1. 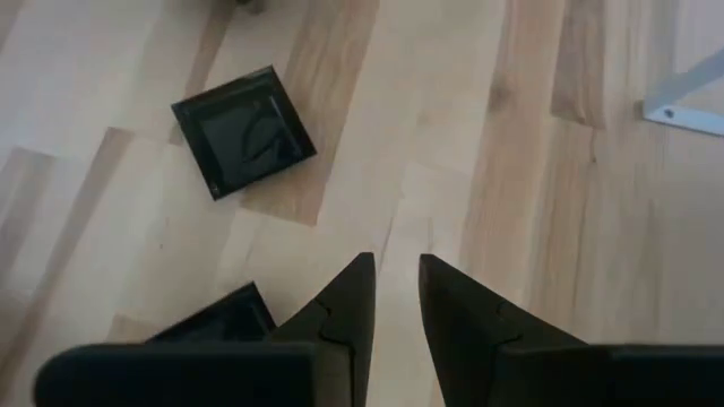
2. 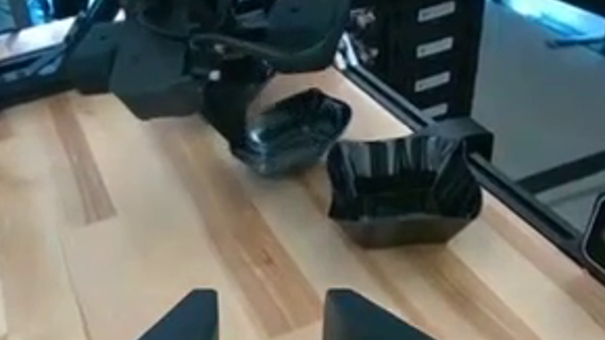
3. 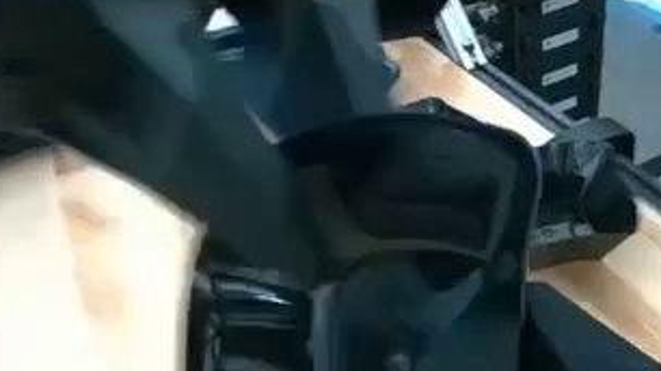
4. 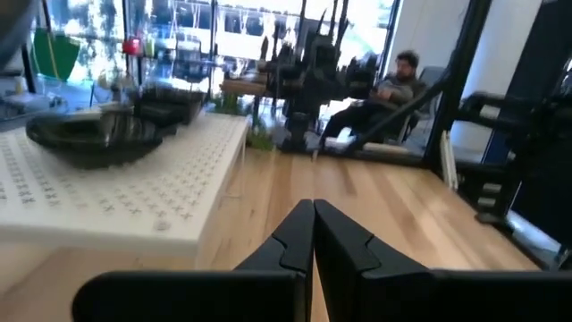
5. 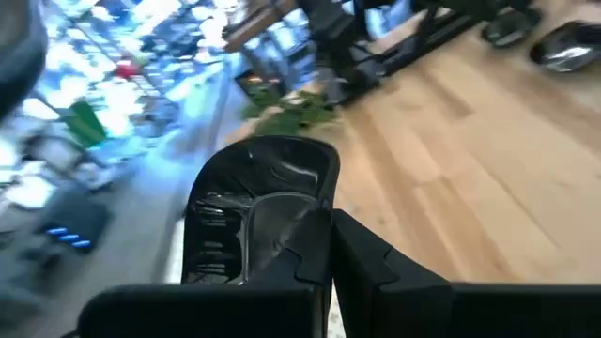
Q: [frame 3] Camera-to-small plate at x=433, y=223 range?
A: Maybe 4.9 in.
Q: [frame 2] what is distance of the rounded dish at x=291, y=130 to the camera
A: The rounded dish at x=291, y=130 sits about 19.5 in away.
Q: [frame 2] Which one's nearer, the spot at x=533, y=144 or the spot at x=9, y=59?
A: The nearer one is the spot at x=9, y=59.
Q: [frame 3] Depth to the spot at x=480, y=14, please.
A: The spot at x=480, y=14 sits about 26.3 in away.
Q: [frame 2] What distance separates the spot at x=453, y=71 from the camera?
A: 31.8 in or so.
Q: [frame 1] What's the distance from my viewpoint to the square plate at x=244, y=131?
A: Close to 8.4 in.
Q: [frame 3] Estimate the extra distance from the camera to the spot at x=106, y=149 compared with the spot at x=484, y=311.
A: Just about 2.1 in.
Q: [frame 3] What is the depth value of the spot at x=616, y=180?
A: Roughly 14.8 in.
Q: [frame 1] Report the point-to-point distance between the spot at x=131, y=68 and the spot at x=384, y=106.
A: ~6.2 in
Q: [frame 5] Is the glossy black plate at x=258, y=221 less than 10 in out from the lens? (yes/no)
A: yes
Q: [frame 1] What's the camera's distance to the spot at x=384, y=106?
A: Maybe 9.3 in.
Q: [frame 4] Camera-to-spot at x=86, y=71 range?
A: Around 159.2 in.
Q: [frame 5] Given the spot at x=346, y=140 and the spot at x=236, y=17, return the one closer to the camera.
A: The spot at x=346, y=140 is in front.
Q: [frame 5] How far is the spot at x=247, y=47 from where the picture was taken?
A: Maybe 73.3 in.
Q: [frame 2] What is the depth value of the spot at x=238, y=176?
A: Depth: 19.5 in.
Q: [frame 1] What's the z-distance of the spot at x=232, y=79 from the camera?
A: 9.1 in from the camera.
